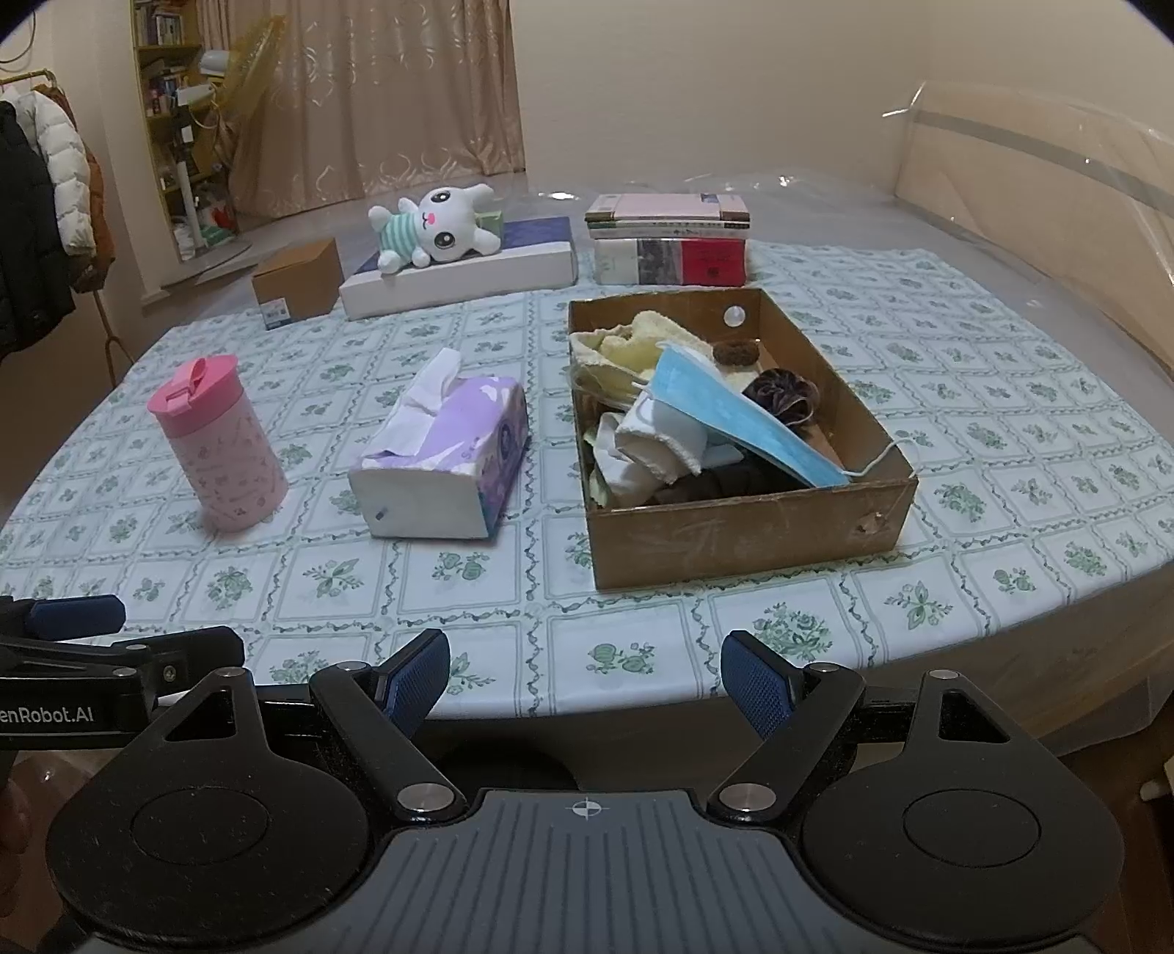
> To slide the dark scrunchie toward the purple tissue pack, which way do I push it, right or left, from the camera's view?
left
> In a mirrored copy of this image, which would be further right, the dark scrunchie or the purple tissue pack?
the purple tissue pack
> Towing the dark scrunchie and the white plush rabbit away from the lens together, is the dark scrunchie the trailing one?
yes
> If the camera rolled a half turn around its lens axis, which side of the image would the pink Hello Kitty tumbler be on, right or left?
right
